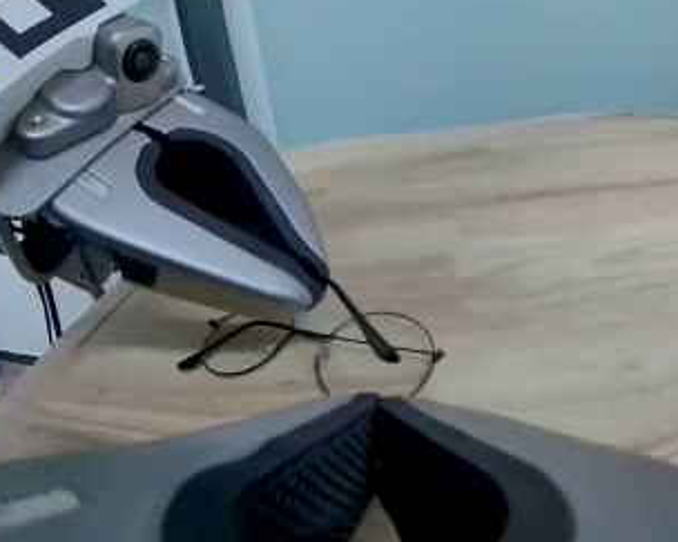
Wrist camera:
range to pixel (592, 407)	10.9 centimeters
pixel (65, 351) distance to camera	21.0 centimeters
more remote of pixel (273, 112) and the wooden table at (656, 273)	pixel (273, 112)
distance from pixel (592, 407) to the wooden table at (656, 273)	11.3 centimeters
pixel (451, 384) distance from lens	13.8 centimeters
